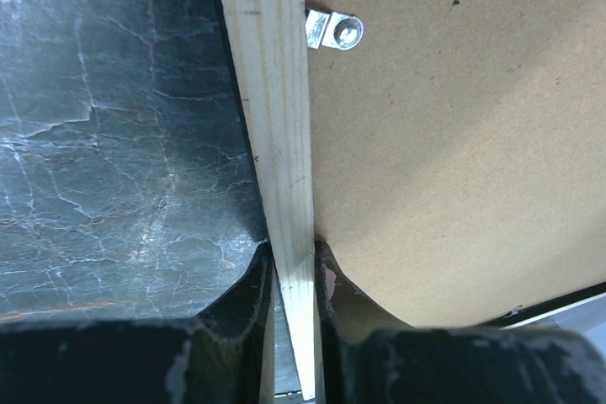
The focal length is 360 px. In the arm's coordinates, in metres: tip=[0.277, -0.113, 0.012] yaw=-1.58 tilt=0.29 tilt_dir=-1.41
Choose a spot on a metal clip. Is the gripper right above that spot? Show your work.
Metal clip: pixel (335, 29)
Where the gripper would land: (291, 237)
Error right in the picture ≈ 0.012 m
Error up in the picture ≈ 0.085 m
Picture right, in the arm's axes = (cos(yaw), sin(yaw)) = (cos(-1.58), sin(-1.58)) = (-0.009, -1.000)
Picture up, in the arm's axes = (-sin(yaw), cos(yaw)) = (1.000, -0.009)
Move = error right × picture right + error up × picture up = 0.012 × (-0.009, -1.000) + 0.085 × (1.000, -0.009) = (0.085, -0.013) m
Target = tip + move = (0.277, -0.113) + (0.085, -0.013) = (0.362, -0.126) m
Distance to move = √(0.085² + (-0.013)²) = 0.086 m
Lined up (within 0.02 m)? 0.086 ≥ 0.02, so no
